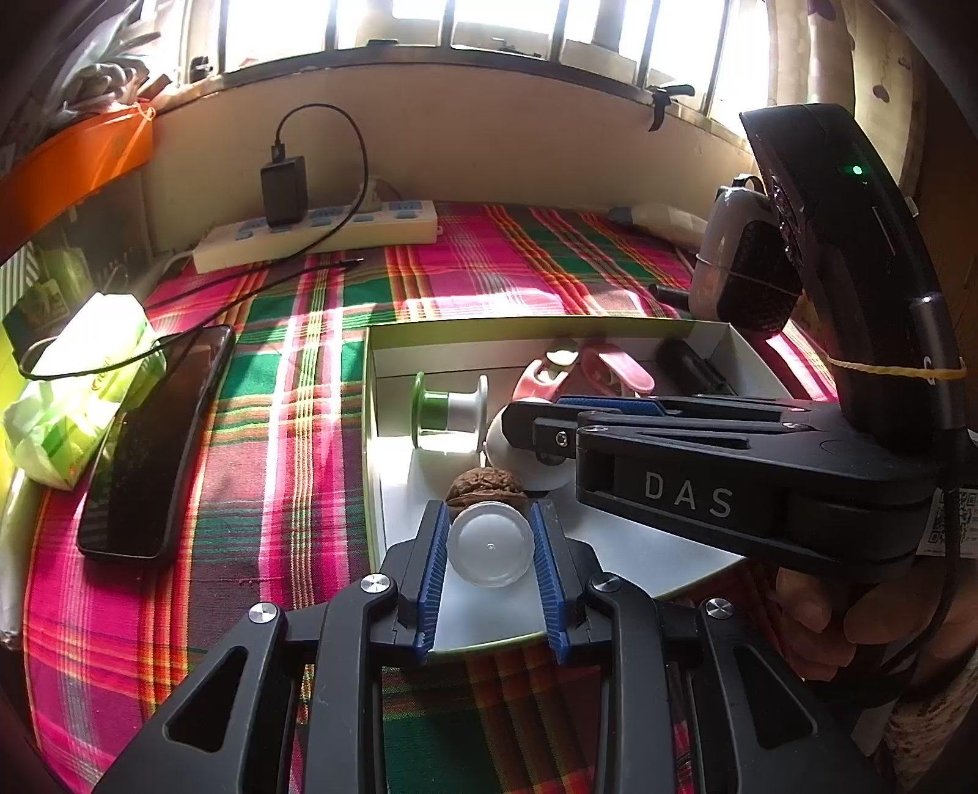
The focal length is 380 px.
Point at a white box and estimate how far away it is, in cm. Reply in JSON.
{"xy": [667, 553], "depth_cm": 14.4}
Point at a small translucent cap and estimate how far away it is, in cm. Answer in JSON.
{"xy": [489, 544], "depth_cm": 10.9}
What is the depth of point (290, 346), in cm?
20.9
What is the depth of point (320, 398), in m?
0.18
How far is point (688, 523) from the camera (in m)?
0.06
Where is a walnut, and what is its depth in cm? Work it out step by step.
Position in the image: (485, 483)
Edge pixels: (447, 491), (521, 487)
Apparent size = √((521 − 447)² + (491 − 487)²) = 74 px
Actual size ≈ 2.7 cm
Distance from the camera = focal length × actual size / apparent size = 380 × 2.7 / 74 = 13.9 cm
